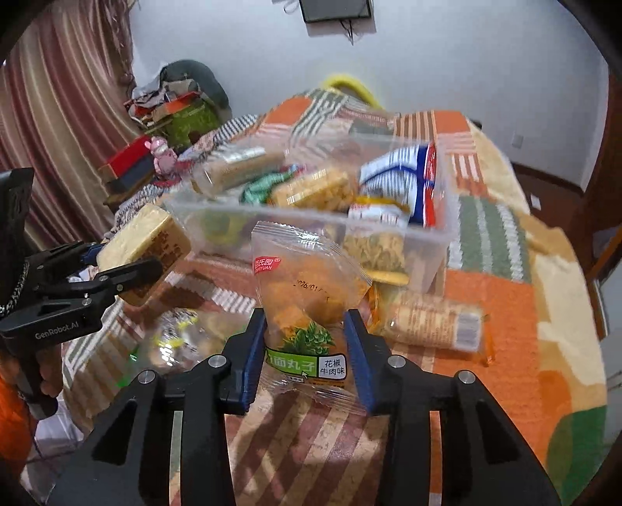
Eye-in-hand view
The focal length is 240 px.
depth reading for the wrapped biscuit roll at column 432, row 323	5.6 inches
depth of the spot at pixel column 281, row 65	47.6 inches
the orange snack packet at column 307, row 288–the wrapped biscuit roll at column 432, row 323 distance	3.7 inches
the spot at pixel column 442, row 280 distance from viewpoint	7.4 inches
